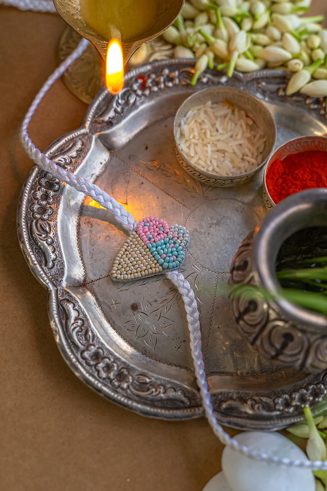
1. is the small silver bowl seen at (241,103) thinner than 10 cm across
Yes.
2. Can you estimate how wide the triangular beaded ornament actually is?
2.6 cm.
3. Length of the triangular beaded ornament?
4.3 cm.
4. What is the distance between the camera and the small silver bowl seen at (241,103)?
31.4 cm.
